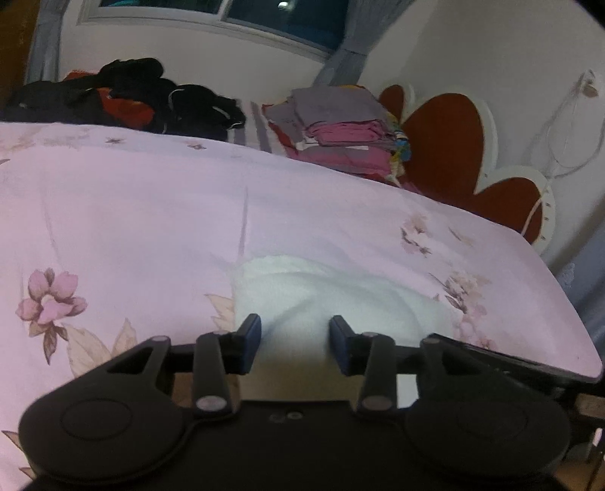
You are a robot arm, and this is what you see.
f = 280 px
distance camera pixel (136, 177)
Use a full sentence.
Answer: As far as I can tell, pixel (136, 177) is 9.4 in from the camera.
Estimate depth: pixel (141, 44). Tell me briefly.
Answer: Pixel (141, 44) is at a depth of 44.1 in.
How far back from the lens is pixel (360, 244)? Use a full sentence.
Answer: From where the picture was taken, pixel (360, 244) is about 11.9 in away.
